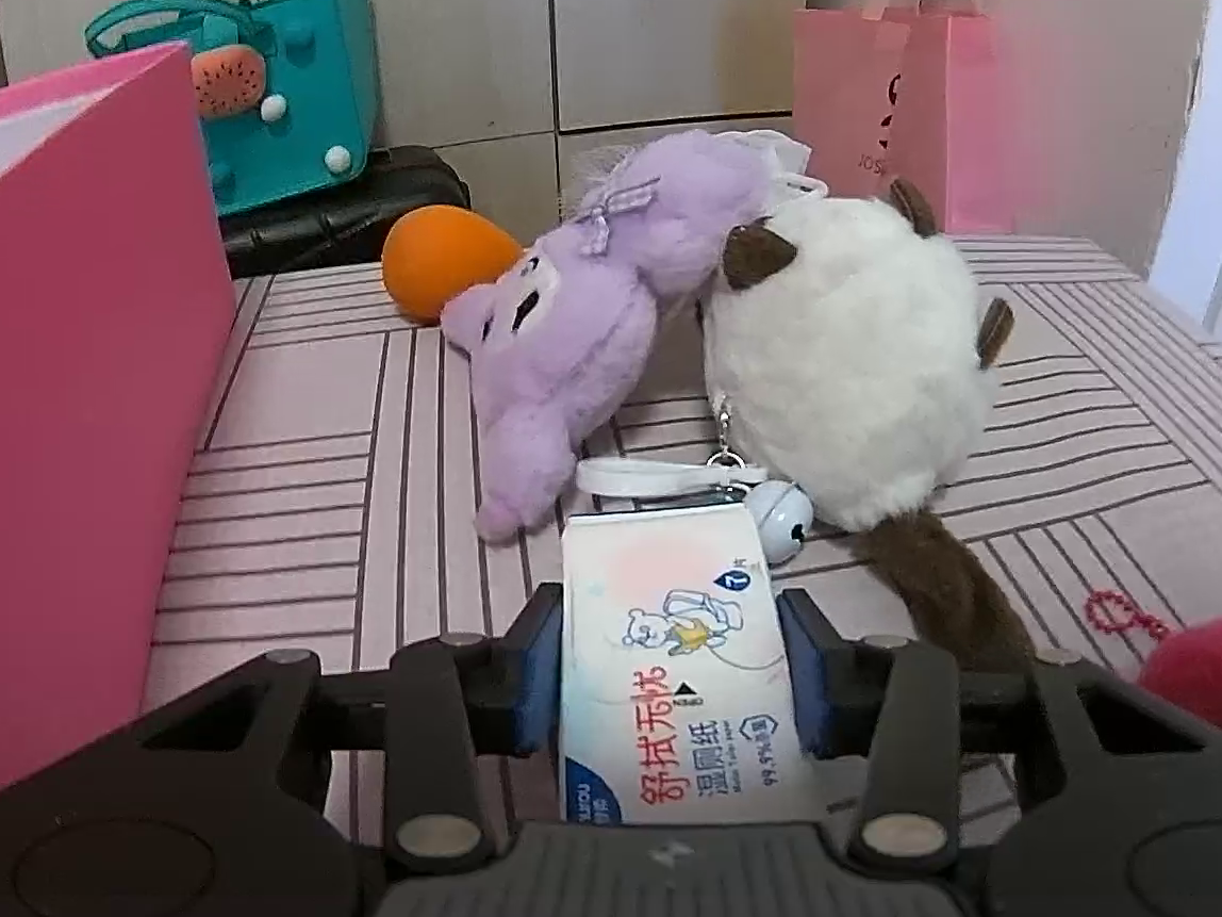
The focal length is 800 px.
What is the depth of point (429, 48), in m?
0.850
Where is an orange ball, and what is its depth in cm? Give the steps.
Position in the image: (440, 250)
Opposite edges: (387, 289), (488, 220)
Apparent size = √((488 - 387)² + (289 - 220)²) = 122 px
Actual size ≈ 4.3 cm
Distance = focal length · actual size / apparent size = 800 · 4.3 / 122 = 28.2 cm
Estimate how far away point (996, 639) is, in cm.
15.6
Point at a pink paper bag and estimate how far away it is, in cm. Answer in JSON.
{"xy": [895, 77], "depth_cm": 70.8}
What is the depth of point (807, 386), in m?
0.175
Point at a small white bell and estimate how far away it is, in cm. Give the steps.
Position in the image: (782, 514)
Opposite edges: (769, 481), (797, 552)
Apparent size = √((797 - 769)² + (552 - 481)²) = 76 px
Actual size ≈ 1.8 cm
Distance = focal length · actual size / apparent size = 800 · 1.8 / 76 = 18.9 cm
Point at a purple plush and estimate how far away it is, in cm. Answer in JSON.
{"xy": [558, 337], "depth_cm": 19.2}
